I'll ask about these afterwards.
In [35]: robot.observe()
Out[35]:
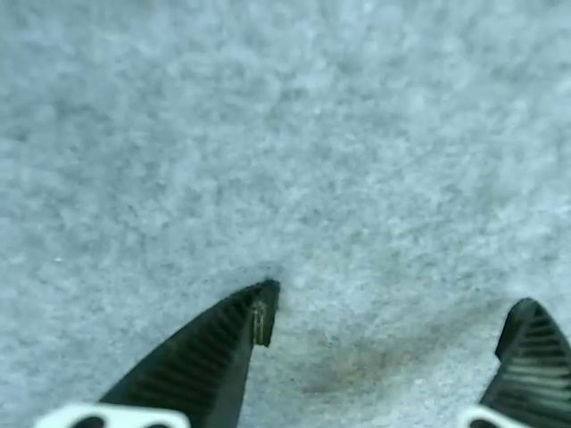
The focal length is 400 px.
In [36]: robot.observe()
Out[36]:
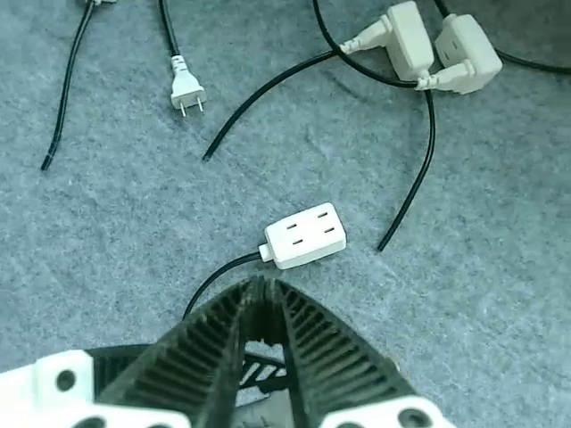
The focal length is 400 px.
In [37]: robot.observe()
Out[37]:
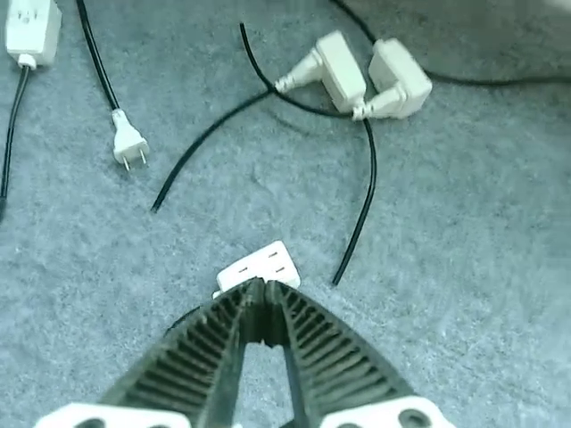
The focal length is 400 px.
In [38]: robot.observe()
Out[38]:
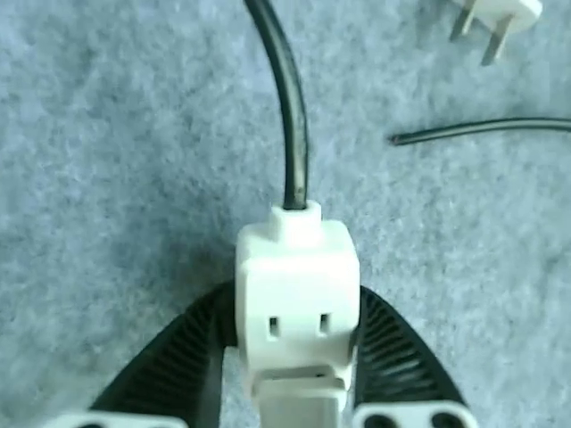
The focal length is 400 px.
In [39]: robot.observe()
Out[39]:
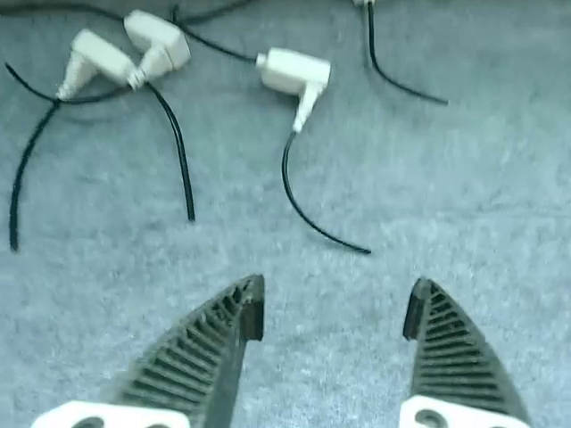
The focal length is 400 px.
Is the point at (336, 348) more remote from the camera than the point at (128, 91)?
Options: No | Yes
No
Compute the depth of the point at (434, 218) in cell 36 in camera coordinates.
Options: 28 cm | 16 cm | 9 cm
28 cm
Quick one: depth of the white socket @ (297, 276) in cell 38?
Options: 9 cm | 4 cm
9 cm
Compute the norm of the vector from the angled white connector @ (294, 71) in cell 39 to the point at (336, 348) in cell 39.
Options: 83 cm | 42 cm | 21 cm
21 cm
